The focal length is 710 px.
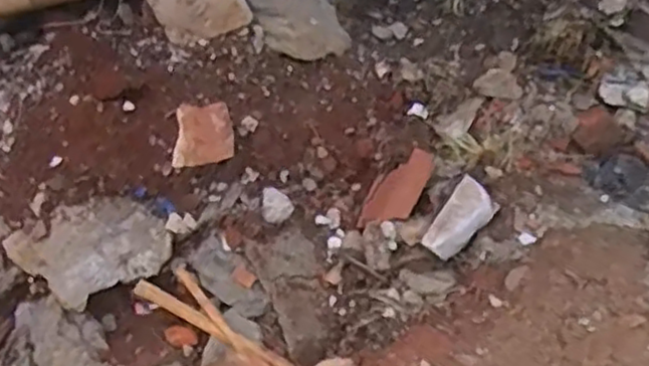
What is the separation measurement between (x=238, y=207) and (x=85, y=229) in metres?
0.302

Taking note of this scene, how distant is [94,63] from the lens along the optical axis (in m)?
1.338

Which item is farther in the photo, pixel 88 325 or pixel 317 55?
pixel 317 55

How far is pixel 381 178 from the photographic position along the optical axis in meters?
1.466

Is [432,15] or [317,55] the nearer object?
[317,55]

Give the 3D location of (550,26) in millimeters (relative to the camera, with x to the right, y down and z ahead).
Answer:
(476, -334, 1617)

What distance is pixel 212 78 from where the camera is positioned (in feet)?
4.654

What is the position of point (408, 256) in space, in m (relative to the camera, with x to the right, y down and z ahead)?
(0.159, 0.145, 1.421)

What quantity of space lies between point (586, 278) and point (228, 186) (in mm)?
672

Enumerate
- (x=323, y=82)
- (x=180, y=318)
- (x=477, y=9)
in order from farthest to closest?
(x=477, y=9) → (x=323, y=82) → (x=180, y=318)

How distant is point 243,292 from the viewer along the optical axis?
1389 mm

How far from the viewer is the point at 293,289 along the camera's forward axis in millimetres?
1389

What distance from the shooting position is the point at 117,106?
131.1 centimetres

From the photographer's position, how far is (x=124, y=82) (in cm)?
130.5

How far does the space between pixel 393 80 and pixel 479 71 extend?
0.621ft

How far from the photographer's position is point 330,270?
1.431 m

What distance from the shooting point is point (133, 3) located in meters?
1.476

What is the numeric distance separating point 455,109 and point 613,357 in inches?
22.55

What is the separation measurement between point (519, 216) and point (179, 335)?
690mm

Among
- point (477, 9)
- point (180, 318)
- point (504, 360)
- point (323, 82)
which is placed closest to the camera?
point (504, 360)

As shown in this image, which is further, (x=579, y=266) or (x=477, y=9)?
(x=477, y=9)

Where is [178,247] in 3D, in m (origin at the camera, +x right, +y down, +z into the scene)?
(-0.289, 0.128, 1.375)

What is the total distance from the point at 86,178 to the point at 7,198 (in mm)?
180
